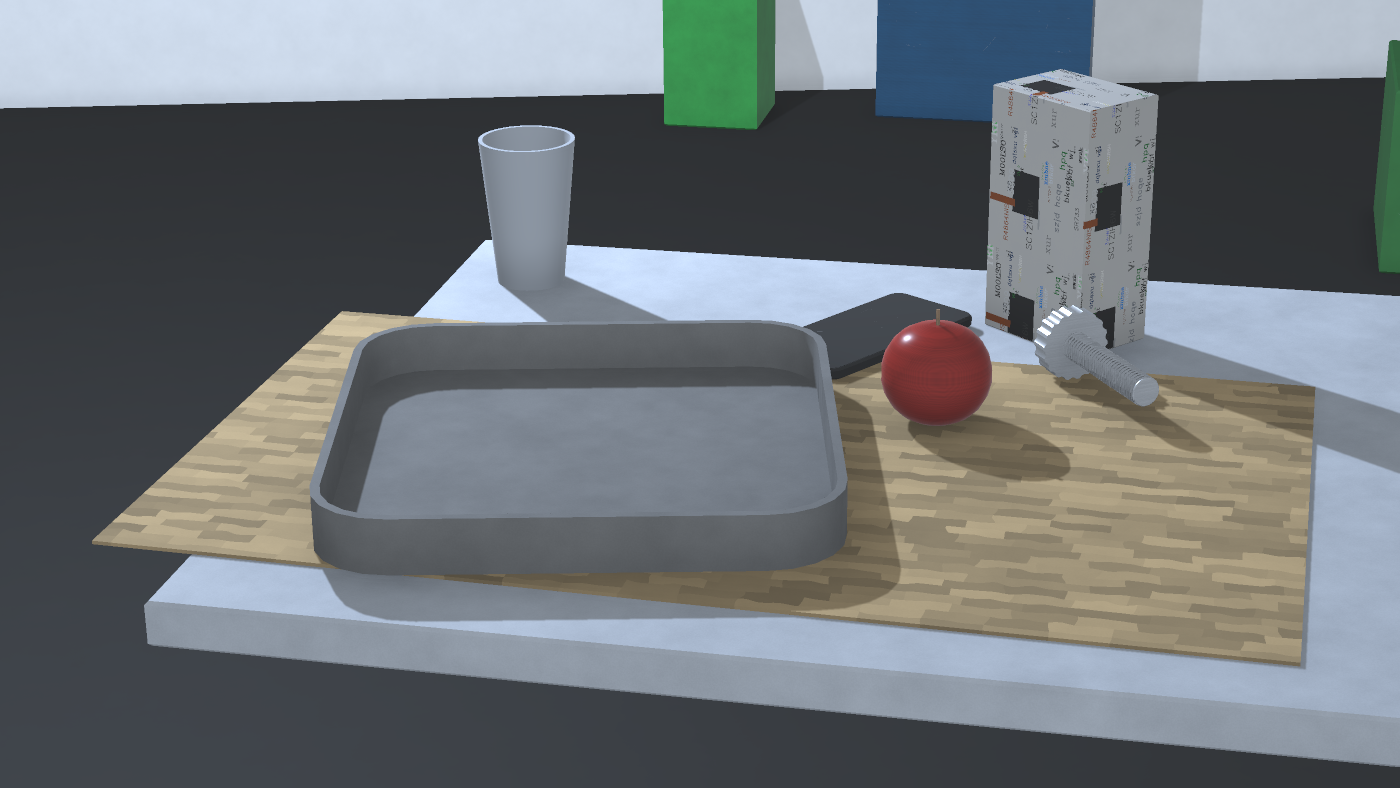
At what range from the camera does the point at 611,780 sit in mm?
2603

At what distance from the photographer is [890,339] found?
1.76m

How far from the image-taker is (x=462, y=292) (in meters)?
1.89

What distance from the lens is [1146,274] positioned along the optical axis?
5.791 feet

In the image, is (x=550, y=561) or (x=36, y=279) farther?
(x=36, y=279)

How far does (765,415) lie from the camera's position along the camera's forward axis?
1644mm

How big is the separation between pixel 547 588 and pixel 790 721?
1.33m

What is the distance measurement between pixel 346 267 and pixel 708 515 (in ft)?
9.05

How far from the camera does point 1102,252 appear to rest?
5.675ft

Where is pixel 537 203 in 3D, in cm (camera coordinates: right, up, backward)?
(-11.8, 13.8, -185.6)

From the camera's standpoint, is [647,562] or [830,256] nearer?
[647,562]

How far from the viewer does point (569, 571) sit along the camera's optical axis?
56.54 inches

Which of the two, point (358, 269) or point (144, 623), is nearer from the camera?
point (144, 623)

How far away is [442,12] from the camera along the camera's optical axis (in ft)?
16.41

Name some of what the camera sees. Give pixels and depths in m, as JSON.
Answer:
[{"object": "cup", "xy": [528, 202], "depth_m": 1.855}, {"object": "bolt", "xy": [1084, 352], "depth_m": 1.673}]

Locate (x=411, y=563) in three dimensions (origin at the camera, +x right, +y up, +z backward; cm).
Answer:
(-16.1, -9.5, -143.3)

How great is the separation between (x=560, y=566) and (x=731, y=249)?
2766mm

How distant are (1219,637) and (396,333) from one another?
614 millimetres
